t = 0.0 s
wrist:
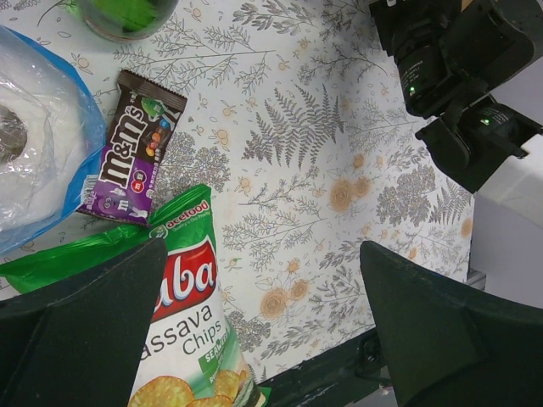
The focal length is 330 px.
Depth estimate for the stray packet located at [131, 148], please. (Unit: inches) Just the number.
11.3
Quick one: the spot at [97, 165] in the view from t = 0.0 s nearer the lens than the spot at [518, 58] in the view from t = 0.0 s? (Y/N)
Y
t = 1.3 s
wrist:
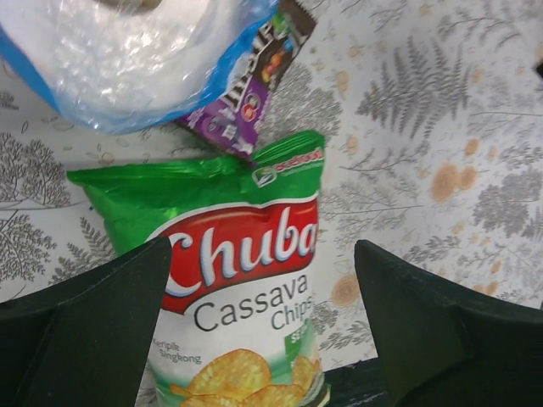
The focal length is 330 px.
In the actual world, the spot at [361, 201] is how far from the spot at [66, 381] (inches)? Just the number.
12.1
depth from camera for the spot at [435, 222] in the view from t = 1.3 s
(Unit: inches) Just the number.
16.0
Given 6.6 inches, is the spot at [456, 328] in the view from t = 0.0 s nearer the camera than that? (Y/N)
Y
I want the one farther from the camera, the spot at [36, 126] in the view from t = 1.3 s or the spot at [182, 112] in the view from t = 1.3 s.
spot at [36, 126] in the view from t = 1.3 s
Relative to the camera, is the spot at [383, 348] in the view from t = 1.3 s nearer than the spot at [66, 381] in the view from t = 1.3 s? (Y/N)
N
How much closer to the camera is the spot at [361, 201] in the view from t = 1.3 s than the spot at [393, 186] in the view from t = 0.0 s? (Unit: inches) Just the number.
7.0
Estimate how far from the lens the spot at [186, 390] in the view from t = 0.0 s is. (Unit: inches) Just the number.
10.9
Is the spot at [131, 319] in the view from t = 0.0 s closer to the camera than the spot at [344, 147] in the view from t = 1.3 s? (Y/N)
Y
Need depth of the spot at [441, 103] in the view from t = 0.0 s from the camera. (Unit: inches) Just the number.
12.7
